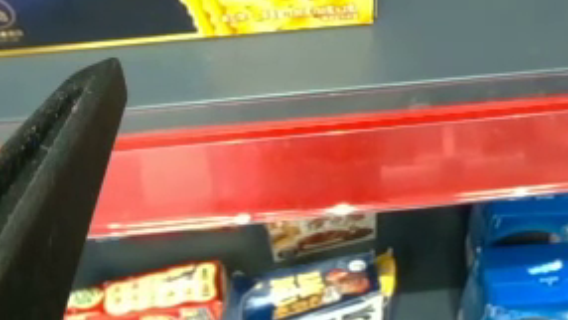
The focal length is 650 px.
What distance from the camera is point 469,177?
24.5 centimetres

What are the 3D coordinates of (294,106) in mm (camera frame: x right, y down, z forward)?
(4, -19, 230)

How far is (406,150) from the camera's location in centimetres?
23.5

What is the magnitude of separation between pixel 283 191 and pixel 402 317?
0.39 m

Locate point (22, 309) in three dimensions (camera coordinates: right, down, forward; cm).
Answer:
(-3.3, 1.9, 8.7)

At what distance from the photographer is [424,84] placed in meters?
0.23

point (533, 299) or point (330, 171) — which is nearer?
point (330, 171)

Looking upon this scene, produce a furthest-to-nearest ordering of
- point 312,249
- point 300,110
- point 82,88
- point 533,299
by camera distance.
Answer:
point 312,249, point 533,299, point 300,110, point 82,88

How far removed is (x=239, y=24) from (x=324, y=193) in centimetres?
7.1

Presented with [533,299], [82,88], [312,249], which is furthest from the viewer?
[312,249]

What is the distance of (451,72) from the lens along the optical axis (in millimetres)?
233

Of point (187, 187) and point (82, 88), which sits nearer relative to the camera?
point (82, 88)

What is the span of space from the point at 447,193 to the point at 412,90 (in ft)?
0.15

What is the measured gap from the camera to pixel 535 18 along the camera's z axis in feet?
0.81

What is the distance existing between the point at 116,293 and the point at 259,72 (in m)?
0.36

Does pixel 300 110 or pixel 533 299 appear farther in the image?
pixel 533 299

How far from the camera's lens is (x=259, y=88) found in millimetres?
232

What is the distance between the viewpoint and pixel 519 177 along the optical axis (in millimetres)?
245

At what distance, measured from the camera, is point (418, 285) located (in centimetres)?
60.7

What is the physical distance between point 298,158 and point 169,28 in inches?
2.71

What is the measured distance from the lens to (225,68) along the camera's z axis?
23.9cm

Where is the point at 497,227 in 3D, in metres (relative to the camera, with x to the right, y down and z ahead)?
(0.169, 0.053, 0.505)
